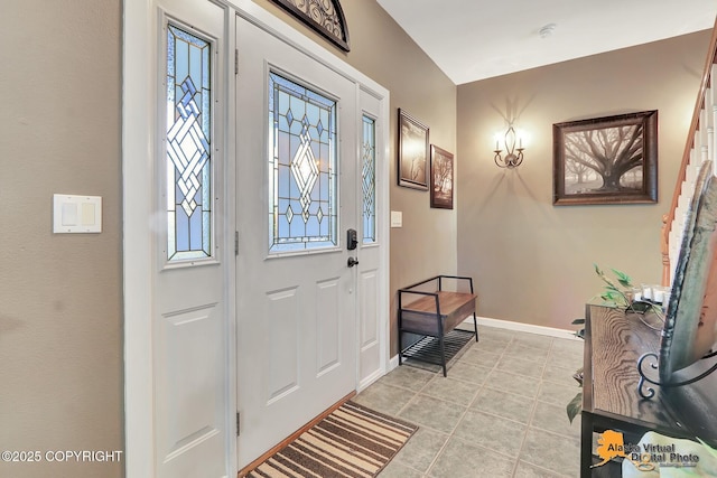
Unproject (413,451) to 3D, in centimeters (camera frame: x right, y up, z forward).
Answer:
(28, -108, 172)

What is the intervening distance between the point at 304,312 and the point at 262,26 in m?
1.45

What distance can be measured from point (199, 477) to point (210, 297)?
75cm

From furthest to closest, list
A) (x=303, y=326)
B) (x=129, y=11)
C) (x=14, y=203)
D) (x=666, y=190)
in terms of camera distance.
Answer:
(x=666, y=190) > (x=303, y=326) > (x=129, y=11) > (x=14, y=203)

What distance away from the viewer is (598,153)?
3.21m

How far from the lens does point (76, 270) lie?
1.07 meters

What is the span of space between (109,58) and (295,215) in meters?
0.98

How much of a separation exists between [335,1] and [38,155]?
5.90ft

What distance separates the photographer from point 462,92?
389 centimetres

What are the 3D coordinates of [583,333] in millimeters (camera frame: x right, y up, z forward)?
(1052, -441, 1596)

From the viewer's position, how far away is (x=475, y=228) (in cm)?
389

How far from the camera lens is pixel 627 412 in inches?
27.9

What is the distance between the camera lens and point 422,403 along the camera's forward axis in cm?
218

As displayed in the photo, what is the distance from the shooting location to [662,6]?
252 cm

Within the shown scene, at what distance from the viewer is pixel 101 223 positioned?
1110 mm

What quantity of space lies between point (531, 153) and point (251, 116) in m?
3.05

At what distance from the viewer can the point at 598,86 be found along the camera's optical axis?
3.23 m

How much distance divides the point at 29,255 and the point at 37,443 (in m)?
0.55

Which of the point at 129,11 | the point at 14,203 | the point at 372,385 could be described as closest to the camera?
the point at 14,203

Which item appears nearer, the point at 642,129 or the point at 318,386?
the point at 318,386

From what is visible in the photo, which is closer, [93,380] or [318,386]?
[93,380]

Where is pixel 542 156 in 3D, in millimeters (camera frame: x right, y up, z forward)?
(1885, 848, 3484)

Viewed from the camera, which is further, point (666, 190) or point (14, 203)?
point (666, 190)
